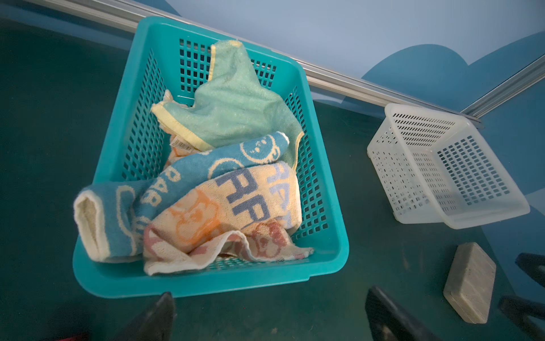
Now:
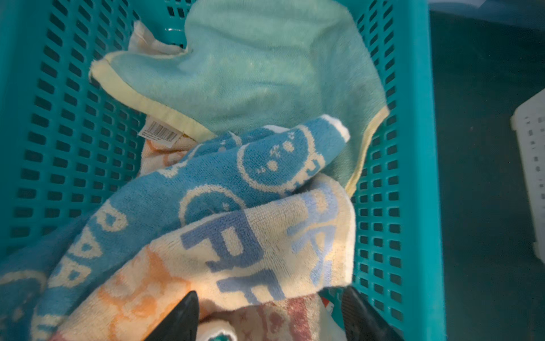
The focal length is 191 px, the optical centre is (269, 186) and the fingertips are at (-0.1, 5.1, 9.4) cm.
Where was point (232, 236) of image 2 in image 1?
[242, 177]
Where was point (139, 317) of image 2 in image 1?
[193, 220]
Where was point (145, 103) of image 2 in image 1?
[178, 127]
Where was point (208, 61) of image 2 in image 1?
[215, 110]
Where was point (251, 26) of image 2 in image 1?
[232, 98]
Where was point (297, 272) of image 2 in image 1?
[274, 202]
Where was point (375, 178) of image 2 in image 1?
[305, 170]
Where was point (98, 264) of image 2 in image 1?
[165, 196]
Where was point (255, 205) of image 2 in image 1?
[251, 166]
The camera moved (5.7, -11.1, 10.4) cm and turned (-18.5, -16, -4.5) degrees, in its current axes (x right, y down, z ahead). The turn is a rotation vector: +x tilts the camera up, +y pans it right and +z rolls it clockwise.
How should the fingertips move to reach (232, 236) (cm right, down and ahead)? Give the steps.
Match in image 1: (242, 177)
Lens distortion: small
With the camera's turn undone = (242, 177) rotated by (18.5, 16, 4.5) degrees = (300, 111)
Disparity in y = 111 - 236 = -125 px
Pixels from centre = 111 - 186 = -75 px
Depth = (focal length · move down - pixels from centre · move ahead) / disparity = (191 · (-11.1) - (-75) · 10.4) / (-125) = (-2120.1 - (-780)) / (-125) = -1340.1 / (-125) = 10.7 cm
Right of the camera ≈ -2.1 cm
Down from the camera ≈ 2.6 cm
Offset = (right, down, depth) - fingertips = (-2.1, 2.6, 10.7) - (-0.1, 5.1, 9.4) = (-2.0, -2.5, 1.3) cm
If I closed now, would that point be between the fingertips? no
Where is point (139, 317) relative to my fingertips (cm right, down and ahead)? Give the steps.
Match in image 1: (193, 220)
Lens distortion: small
With the camera's turn undone = (193, 220) rotated by (18.5, 16, 4.5) degrees = (250, 154)
Disparity in y = 154 - 317 = -163 px
Pixels from centre = 154 - 186 = -32 px
Depth = (focal length · move down - pixels from centre · move ahead) / disparity = (191 · (-11.1) - (-32) · 10.4) / (-163) = (-2120.1 - (-332.8)) / (-163) = -1787.3 / (-163) = 11.0 cm
Right of the camera ≈ -7.5 cm
Down from the camera ≈ 7.0 cm
Offset = (right, down, depth) - fingertips = (-7.5, 7.0, 11.0) - (-0.1, 5.1, 9.4) = (-7.4, 1.9, 1.6) cm
If I closed now, would that point be between the fingertips? no
